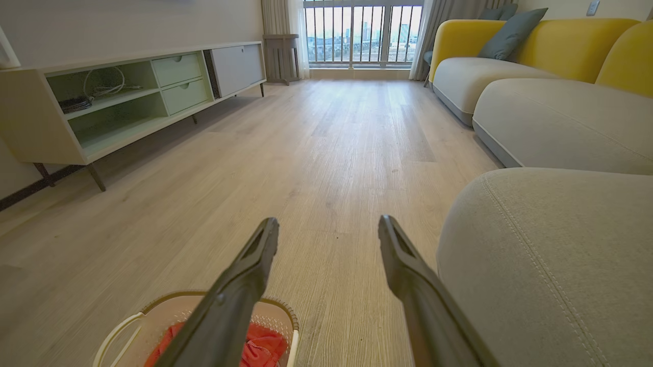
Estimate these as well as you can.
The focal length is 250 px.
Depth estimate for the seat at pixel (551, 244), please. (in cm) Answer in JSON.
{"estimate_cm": 30}
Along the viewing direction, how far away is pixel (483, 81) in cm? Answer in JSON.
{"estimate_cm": 160}
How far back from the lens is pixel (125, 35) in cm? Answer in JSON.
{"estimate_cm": 146}
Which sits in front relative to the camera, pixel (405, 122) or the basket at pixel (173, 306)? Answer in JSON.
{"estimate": "basket at pixel (173, 306)"}
